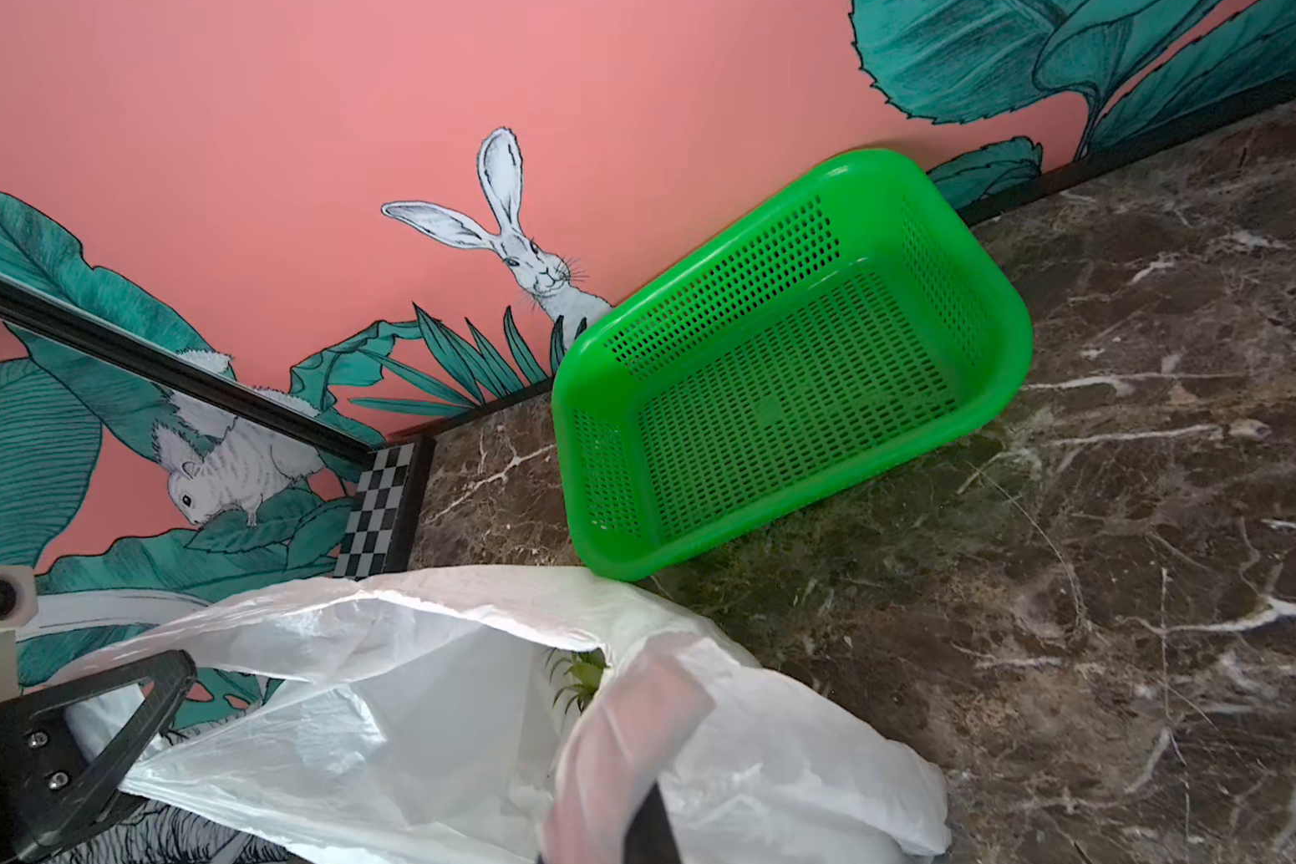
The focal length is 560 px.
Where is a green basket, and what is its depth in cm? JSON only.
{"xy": [833, 343], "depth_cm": 53.6}
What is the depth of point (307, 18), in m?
0.430
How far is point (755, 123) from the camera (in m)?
0.483
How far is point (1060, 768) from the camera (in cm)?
35.0
